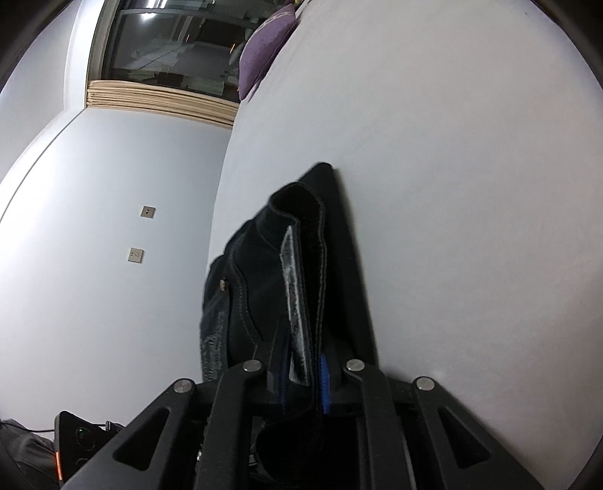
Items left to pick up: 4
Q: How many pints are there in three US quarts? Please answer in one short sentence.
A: Three US quarts equal six US pints.
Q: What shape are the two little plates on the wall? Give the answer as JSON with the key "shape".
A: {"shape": "square"}
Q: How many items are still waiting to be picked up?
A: There are 4 items left to pick up.
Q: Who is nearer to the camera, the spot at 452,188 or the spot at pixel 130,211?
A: the spot at 452,188
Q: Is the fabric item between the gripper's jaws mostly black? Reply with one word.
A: Yes
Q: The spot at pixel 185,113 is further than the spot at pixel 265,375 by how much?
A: 179.5 centimeters
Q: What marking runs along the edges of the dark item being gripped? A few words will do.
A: Lines of stitching
